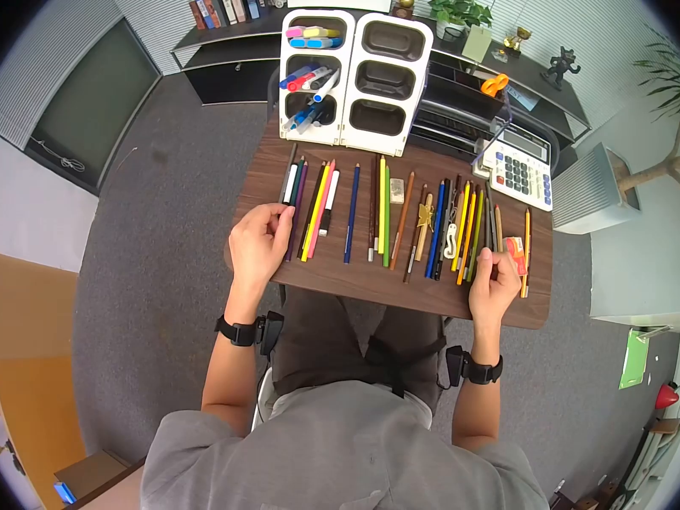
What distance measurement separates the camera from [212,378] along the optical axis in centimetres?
34.0

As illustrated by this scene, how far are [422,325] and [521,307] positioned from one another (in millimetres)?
251

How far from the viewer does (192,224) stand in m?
1.15

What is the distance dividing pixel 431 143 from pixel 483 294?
281 millimetres

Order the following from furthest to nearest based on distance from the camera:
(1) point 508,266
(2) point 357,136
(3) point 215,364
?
(2) point 357,136, (3) point 215,364, (1) point 508,266

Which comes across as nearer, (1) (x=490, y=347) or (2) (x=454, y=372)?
(1) (x=490, y=347)

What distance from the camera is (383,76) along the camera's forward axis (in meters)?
0.38

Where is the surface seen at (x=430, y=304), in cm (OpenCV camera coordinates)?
(13.6, 7.3, 37.0)

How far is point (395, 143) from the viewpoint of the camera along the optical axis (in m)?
0.39

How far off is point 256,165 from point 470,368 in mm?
494

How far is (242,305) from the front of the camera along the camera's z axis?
0.35 m

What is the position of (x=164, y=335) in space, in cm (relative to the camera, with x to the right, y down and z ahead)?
(-87.2, 38.4, 103.1)

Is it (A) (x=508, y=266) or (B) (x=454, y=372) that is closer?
(A) (x=508, y=266)

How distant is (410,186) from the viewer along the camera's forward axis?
1.325 feet

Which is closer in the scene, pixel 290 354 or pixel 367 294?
pixel 367 294

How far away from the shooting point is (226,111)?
1.28 m

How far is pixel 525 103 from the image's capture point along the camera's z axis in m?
0.90

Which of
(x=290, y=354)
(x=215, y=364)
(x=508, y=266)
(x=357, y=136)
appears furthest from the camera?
(x=290, y=354)

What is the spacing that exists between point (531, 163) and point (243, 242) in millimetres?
539

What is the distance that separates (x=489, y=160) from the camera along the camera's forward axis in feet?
1.27

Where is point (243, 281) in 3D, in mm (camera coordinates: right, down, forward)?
(-134, 36, 344)

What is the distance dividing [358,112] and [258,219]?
27.1cm

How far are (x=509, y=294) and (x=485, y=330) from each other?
0.217 feet
